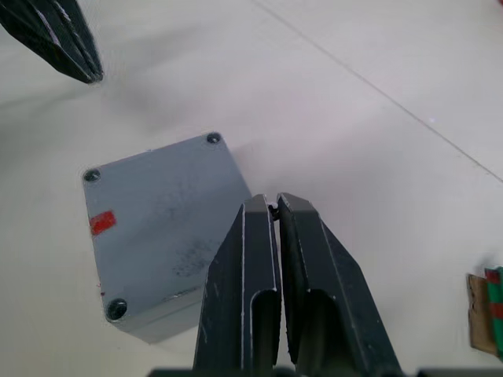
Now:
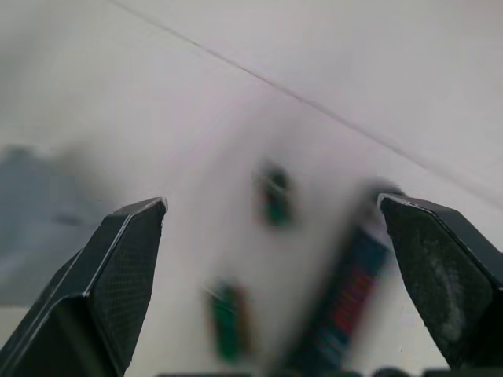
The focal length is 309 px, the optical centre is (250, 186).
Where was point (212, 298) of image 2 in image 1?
out of view
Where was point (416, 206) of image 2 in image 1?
on the gripper
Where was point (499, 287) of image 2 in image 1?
on the gripper
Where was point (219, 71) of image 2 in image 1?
[394, 112]
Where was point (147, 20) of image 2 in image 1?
[314, 43]
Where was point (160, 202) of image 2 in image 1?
on the gripper
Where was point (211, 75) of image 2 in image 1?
[384, 112]
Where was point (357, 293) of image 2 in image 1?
out of view
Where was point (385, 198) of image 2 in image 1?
on the gripper
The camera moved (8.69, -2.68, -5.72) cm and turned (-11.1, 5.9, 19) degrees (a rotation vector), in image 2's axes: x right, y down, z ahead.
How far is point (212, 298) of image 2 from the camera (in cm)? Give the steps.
In image 1: out of view, so can't triangulate
Estimated depth ≈ 20.7 cm
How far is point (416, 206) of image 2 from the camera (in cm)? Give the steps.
In image 1: it moves with the camera, so can't triangulate
Estimated depth ≈ 8.1 cm
